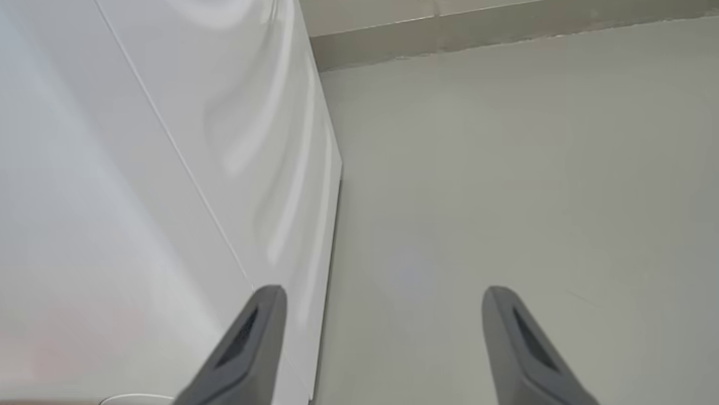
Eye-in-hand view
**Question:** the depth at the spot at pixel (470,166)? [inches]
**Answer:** In this image, the depth of the spot at pixel (470,166) is roughly 26.9 inches.

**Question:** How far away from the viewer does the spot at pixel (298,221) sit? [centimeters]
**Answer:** The camera is separated from the spot at pixel (298,221) by 47.5 centimeters.

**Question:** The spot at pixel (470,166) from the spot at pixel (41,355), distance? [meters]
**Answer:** Taking depth into account, the spot at pixel (470,166) and the spot at pixel (41,355) are 0.529 meters apart.

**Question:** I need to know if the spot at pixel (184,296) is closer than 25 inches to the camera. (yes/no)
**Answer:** yes

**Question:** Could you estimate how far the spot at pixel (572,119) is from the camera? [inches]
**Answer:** The spot at pixel (572,119) is at a depth of 27.8 inches.

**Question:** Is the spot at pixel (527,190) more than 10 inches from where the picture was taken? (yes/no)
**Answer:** yes

